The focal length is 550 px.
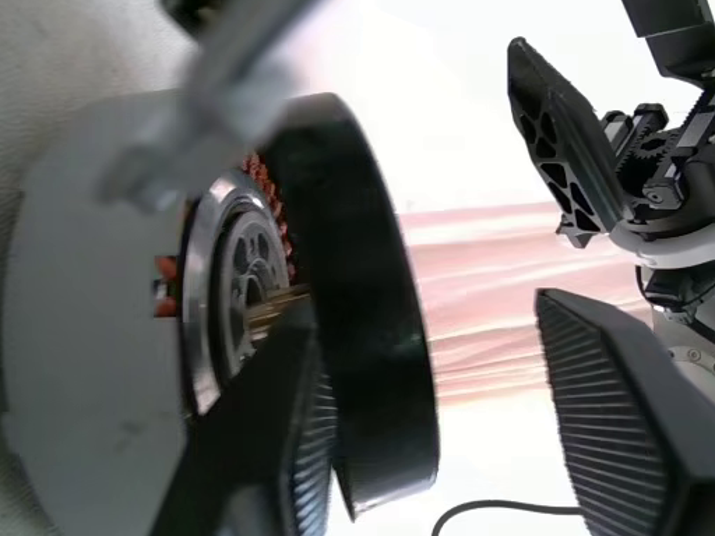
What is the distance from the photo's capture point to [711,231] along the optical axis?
0.646 ft

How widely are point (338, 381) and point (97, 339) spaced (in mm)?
42

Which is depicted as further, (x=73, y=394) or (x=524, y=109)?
(x=524, y=109)

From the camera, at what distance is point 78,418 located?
95 mm

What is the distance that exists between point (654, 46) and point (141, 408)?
0.724 feet

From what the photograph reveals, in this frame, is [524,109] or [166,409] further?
[524,109]

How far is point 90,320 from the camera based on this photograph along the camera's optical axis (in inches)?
3.75

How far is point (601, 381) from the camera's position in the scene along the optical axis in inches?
2.93

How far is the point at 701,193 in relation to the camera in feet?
0.620

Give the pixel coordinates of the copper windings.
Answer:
(268,193)

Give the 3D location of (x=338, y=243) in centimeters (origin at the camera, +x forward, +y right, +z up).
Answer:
(9.0, -0.3, 0.4)

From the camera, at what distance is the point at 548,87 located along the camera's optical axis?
157 mm

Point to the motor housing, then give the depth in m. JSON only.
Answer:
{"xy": [77, 381], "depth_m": 0.095}

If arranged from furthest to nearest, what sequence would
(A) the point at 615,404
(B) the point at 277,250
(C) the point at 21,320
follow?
(B) the point at 277,250 → (C) the point at 21,320 → (A) the point at 615,404

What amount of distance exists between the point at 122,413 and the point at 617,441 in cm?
7.7

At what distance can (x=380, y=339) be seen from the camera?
8.9 centimetres

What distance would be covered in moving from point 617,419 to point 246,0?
0.085 meters

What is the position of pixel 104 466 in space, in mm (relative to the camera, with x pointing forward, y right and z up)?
(97, -44, -34)

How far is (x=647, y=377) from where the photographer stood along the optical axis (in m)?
0.068
